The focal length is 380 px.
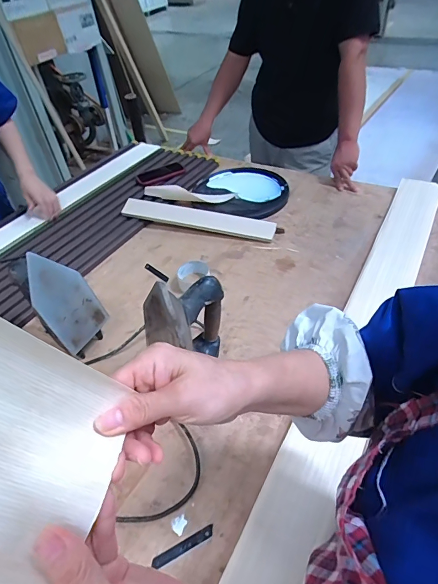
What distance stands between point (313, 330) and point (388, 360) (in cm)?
7.3

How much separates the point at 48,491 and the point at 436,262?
940 mm

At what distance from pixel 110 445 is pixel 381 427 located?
0.783 feet

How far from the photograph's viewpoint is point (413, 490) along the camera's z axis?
257 mm

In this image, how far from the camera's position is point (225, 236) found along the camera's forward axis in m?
1.09

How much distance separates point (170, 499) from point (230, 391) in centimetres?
44.4

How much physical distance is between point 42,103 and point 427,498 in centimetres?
263.2

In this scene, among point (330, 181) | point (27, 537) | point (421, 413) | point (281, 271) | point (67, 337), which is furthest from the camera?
point (330, 181)

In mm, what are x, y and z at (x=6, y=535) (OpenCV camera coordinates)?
(-110, 125, 195)

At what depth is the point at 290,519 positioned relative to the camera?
0.55m

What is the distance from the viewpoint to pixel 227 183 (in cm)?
127.1

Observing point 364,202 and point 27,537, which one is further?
point 364,202

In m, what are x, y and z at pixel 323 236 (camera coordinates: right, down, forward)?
(0.286, -0.152, 1.036)

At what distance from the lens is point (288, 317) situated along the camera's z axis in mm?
859

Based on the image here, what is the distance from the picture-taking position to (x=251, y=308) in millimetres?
884

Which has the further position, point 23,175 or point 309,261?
point 23,175

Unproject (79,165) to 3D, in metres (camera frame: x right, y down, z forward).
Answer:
(-0.939, -0.848, 2.552)

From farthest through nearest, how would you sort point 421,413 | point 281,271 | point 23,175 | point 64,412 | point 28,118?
1. point 28,118
2. point 23,175
3. point 281,271
4. point 421,413
5. point 64,412

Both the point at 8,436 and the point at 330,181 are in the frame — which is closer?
the point at 8,436

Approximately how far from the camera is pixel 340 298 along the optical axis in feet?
2.83

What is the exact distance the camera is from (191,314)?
2.079 ft

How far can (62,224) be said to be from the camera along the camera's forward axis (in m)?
1.16

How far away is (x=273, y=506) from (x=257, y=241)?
675 mm
